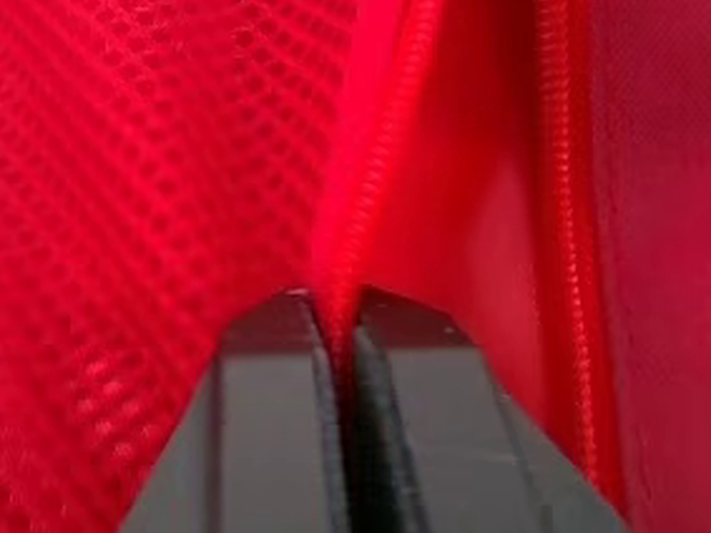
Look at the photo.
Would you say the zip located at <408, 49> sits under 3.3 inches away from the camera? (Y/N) N
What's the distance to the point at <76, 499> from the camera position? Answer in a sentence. From the viewpoint of this photo, the point at <76, 499> is 4.0 inches away.
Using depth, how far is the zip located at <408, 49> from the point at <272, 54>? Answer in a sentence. Measured point to point, the zip located at <408, 49> and the point at <272, 54> are 0.9 inches apart.
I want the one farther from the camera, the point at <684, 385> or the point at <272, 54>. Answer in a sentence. Of the point at <684, 385> and the point at <272, 54>, the more remote from the camera is the point at <272, 54>.
